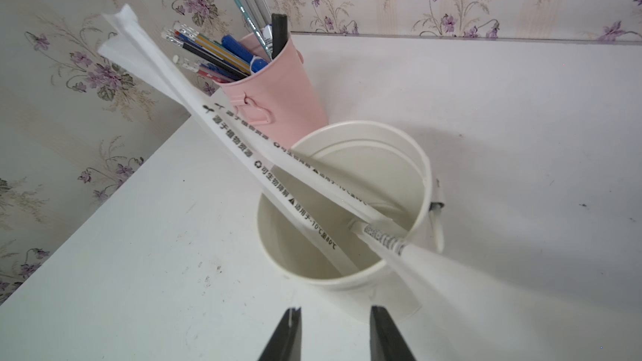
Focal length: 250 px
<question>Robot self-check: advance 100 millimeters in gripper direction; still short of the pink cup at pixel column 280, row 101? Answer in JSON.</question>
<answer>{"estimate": true}</answer>
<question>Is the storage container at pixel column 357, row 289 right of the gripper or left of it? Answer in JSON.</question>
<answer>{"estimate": "right"}</answer>
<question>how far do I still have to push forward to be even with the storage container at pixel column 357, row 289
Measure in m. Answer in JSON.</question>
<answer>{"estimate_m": 0.018}</answer>
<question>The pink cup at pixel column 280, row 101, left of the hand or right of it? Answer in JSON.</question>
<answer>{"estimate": "left"}</answer>
